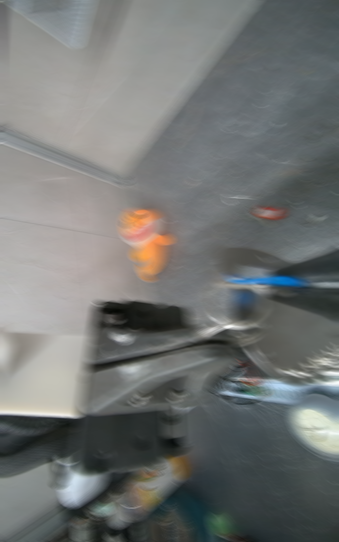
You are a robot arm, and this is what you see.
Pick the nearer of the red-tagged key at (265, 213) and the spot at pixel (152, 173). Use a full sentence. The red-tagged key at (265, 213) and the spot at pixel (152, 173) differ in depth, and the closer of them is the red-tagged key at (265, 213).
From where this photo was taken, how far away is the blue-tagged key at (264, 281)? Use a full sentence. In this image, the depth of the blue-tagged key at (264, 281) is roughly 8.8 centimetres.
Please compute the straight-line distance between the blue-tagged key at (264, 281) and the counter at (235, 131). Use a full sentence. The distance of the blue-tagged key at (264, 281) from the counter at (235, 131) is about 52.9 centimetres.
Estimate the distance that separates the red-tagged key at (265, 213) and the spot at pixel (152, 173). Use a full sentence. Going straight from the red-tagged key at (265, 213) to the spot at pixel (152, 173) covers 44.3 centimetres.
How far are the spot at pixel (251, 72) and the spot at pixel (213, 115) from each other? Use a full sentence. A straight line from the spot at pixel (251, 72) to the spot at pixel (213, 115) would be 10.1 centimetres long.
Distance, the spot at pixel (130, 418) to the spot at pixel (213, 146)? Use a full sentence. The direct distance between the spot at pixel (130, 418) and the spot at pixel (213, 146) works out to 59.9 centimetres.
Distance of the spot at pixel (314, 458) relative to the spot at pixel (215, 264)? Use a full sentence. Going straight from the spot at pixel (215, 264) to the spot at pixel (314, 458) covers 41.9 centimetres.
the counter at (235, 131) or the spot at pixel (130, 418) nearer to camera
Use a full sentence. Of the spot at pixel (130, 418) and the counter at (235, 131), the one nearer the lens is the spot at pixel (130, 418).
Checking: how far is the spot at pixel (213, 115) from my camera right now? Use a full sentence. The spot at pixel (213, 115) is at a depth of 49.8 centimetres.
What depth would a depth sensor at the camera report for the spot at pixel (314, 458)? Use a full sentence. In camera coordinates, the spot at pixel (314, 458) has a depth of 34.5 centimetres.
